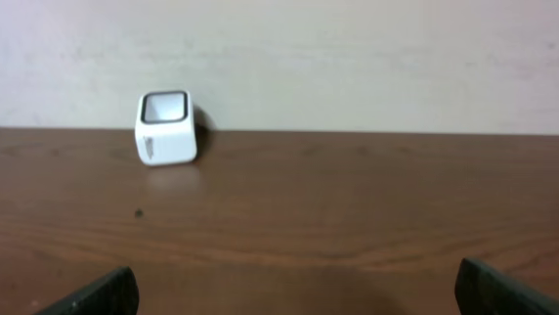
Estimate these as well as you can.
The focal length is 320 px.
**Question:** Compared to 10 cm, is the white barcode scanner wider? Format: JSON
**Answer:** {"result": false}

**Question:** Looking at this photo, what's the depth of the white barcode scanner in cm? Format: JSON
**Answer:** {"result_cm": 46.8}

